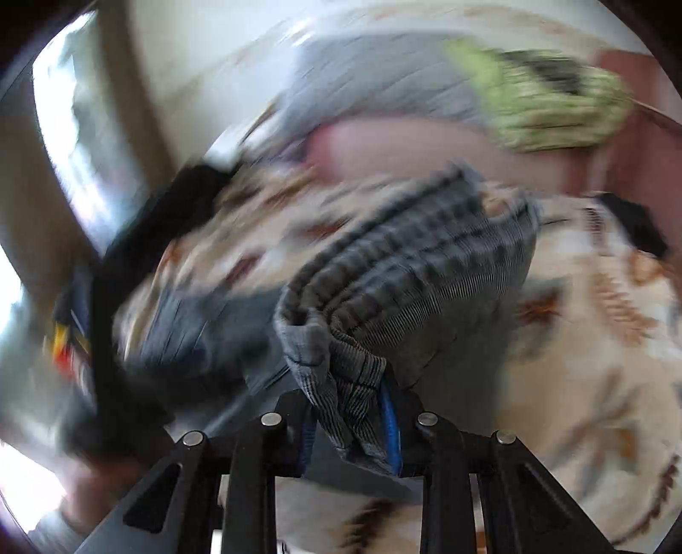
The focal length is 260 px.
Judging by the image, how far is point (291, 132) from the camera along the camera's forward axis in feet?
2.08

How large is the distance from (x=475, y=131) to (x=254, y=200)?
590 millimetres

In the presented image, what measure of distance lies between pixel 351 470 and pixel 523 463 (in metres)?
0.18

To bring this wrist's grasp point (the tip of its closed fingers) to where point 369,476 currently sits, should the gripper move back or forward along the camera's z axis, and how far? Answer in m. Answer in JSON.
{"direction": "forward", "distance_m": 0.053}

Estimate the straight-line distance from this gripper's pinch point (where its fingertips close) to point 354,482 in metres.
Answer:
0.13

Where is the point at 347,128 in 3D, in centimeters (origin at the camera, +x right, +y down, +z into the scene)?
(0.6, -45.8, 58.9)

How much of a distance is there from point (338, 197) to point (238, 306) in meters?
0.36

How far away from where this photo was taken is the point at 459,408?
211 millimetres

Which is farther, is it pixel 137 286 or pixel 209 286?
pixel 137 286

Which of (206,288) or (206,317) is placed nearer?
(206,317)

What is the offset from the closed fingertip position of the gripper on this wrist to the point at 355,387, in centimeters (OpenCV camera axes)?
(0.3, -0.2, -2.9)

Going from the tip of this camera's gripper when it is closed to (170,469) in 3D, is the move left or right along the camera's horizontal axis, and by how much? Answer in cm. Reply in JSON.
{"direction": "left", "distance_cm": 5.0}

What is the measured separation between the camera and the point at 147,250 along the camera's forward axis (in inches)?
19.94

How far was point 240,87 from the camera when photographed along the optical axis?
75.4 cm

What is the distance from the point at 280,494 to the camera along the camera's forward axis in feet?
0.60

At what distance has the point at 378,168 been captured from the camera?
616mm

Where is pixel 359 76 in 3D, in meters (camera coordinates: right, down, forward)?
(0.035, -0.562, 0.476)

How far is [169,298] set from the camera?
346 mm

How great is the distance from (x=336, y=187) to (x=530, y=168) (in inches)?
19.85

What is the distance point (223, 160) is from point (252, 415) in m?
0.82

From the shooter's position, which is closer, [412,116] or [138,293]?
[138,293]

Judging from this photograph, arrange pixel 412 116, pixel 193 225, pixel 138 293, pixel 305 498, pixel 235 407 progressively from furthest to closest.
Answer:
pixel 193 225, pixel 412 116, pixel 138 293, pixel 235 407, pixel 305 498

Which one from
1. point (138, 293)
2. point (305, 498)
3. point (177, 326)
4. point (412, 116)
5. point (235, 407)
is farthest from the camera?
point (412, 116)

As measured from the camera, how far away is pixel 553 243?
0.33m

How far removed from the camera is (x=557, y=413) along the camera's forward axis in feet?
0.57

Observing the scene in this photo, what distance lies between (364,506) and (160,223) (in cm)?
70.6

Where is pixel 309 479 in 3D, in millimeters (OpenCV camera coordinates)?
(-31, 158, 191)
